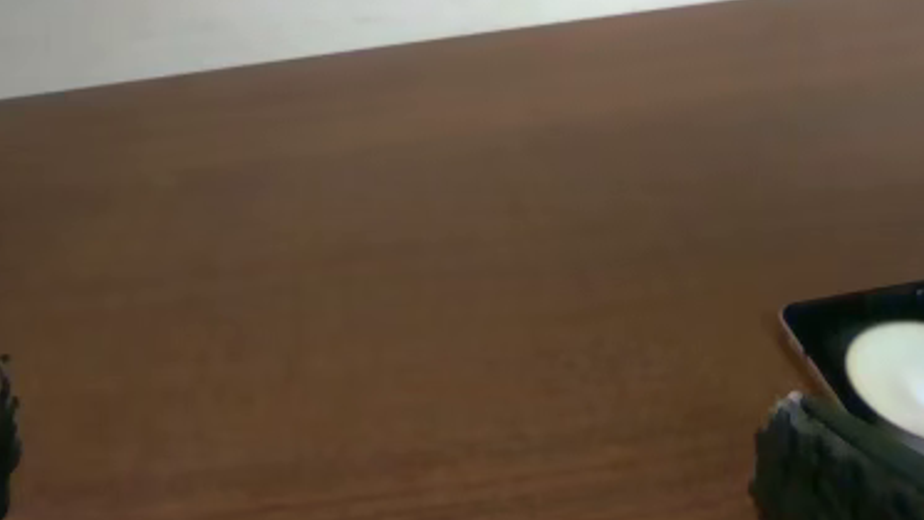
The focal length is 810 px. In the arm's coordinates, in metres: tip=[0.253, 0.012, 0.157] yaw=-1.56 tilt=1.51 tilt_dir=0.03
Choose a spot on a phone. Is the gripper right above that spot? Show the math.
Phone: pixel (922, 367)
Going straight down, the gripper lands: below the picture
Offset right in the picture: about 0.164 m
Offset up in the picture: about 0.146 m
Picture right, in the arm's axes = (cos(yaw), sin(yaw)) = (cos(-1.56), sin(-1.56)) = (0.011, -1.000)
Picture up, in the arm's axes = (-sin(yaw), cos(yaw)) = (1.000, 0.011)
Move = offset right * picture right + offset up * picture up = 0.164 * (0.011, -1.000) + 0.146 * (1.000, 0.011) = (0.148, -0.162) m
New position = tip + move = (0.253, 0.012) + (0.148, -0.162) = (0.401, -0.150) m
Length of the move = sqrt(0.148^2 + (-0.162)^2) = 0.219 m
Lined up (within 0.02 m)? 0.219 >= 0.02, so no
